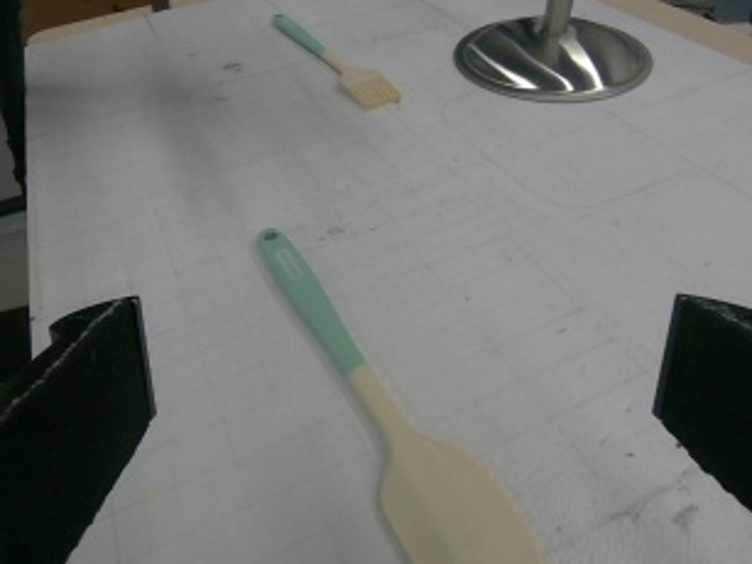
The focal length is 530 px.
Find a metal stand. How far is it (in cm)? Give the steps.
Pixel: (552, 57)
Opposite edges: (456, 51), (647, 51)
Size in pixels = 647 - 456 = 191 px
Real size ~ 14.3 cm
Depth = focal length * real size / size in pixels = 530 * 14.3 / 191 = 39.7 cm
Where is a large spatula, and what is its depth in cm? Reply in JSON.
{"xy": [451, 513], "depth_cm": 18.5}
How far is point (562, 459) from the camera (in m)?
0.195
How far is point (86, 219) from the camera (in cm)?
31.8
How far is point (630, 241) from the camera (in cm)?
27.0
